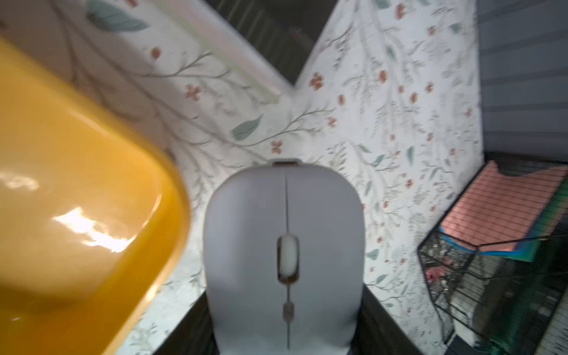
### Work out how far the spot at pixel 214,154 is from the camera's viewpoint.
The spot at pixel 214,154 lies at roughly 18.1 centimeters from the camera.

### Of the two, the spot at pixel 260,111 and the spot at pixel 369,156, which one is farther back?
Between the spot at pixel 260,111 and the spot at pixel 369,156, the greater distance from the camera belongs to the spot at pixel 369,156.

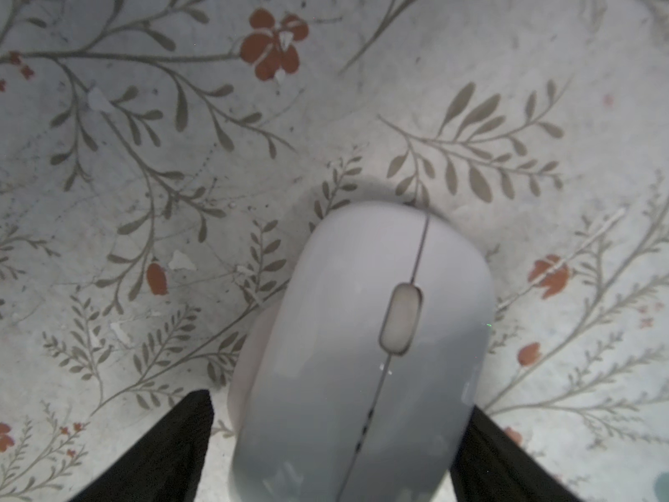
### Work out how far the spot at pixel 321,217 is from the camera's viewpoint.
The spot at pixel 321,217 lies at roughly 9.0 centimeters from the camera.

